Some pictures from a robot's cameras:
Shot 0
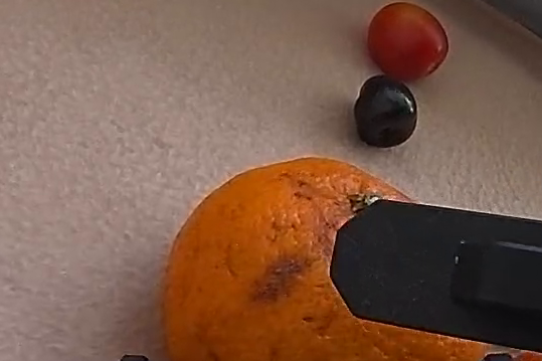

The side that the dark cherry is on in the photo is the right.
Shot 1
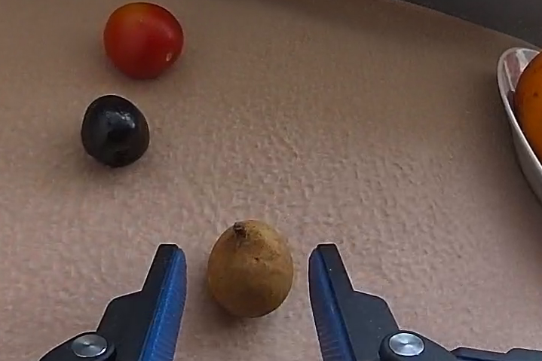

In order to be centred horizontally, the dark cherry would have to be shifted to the right.
